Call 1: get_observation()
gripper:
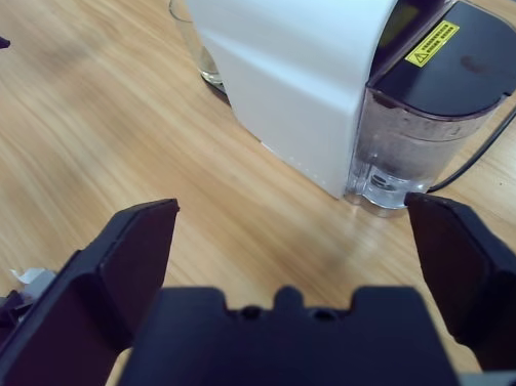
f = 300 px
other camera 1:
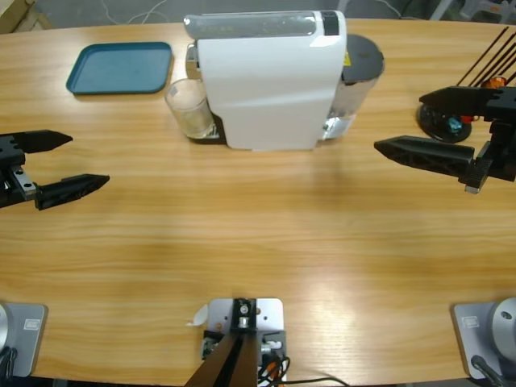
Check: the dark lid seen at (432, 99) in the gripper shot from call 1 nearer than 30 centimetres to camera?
Yep.
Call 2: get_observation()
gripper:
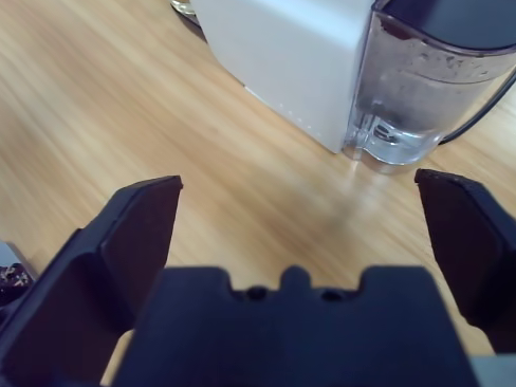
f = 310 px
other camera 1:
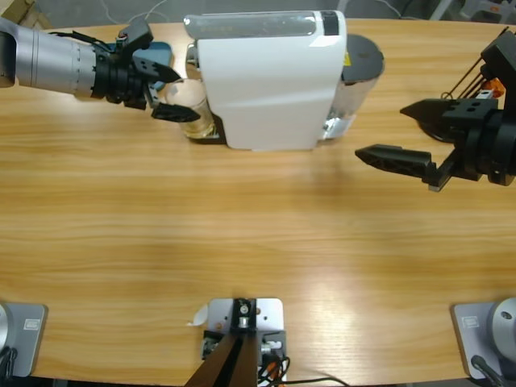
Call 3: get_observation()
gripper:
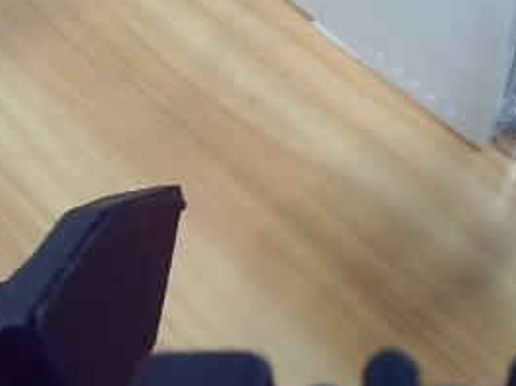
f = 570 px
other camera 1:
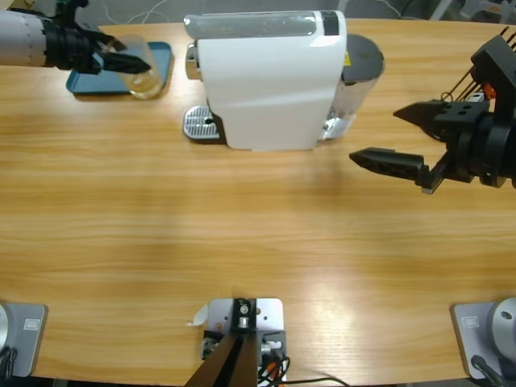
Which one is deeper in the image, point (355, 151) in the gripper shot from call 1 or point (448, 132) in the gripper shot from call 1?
Point (355, 151) in the gripper shot from call 1.
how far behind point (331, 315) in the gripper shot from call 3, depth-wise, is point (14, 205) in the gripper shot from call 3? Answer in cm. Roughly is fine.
7 centimetres.
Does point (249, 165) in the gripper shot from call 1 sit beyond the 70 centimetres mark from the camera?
Nope.
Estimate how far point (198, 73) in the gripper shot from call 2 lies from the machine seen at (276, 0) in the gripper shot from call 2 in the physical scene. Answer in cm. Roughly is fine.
19 centimetres.
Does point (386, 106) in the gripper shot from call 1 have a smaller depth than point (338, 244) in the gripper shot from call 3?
Yep.
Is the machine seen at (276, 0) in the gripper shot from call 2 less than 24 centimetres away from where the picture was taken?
Yep.
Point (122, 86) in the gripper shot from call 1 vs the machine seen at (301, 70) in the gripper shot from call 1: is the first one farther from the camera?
Yep.
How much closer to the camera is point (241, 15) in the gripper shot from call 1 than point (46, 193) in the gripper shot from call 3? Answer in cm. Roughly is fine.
11 centimetres.
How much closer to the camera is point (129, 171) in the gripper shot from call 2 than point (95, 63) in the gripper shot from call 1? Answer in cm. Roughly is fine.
18 centimetres.
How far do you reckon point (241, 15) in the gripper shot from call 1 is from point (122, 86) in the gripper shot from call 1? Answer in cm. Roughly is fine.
30 centimetres.
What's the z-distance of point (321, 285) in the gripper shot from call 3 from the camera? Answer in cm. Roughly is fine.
29 centimetres.
